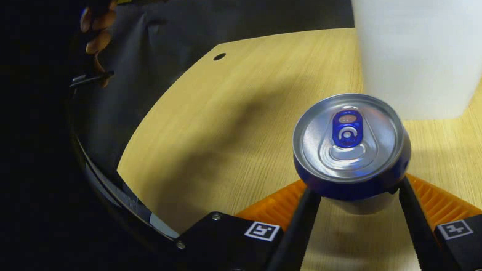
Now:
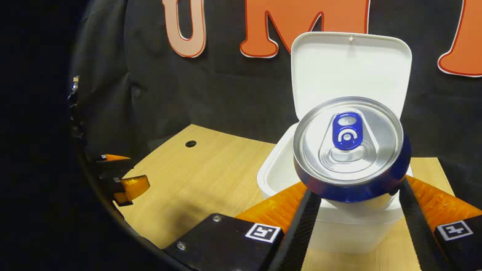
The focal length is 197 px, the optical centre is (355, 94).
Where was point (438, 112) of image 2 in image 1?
out of view
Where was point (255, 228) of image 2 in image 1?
on the gripper
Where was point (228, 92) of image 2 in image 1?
out of view
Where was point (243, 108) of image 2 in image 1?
out of view
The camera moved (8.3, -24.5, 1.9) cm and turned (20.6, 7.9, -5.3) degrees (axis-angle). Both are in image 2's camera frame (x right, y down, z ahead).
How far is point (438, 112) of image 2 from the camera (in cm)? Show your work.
Same point in image 1: out of view, so can't triangulate
Depth by eye: about 52.5 cm
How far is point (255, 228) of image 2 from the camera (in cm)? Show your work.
Same point in image 1: it moves with the camera, so can't triangulate
Depth by eye: about 6.2 cm
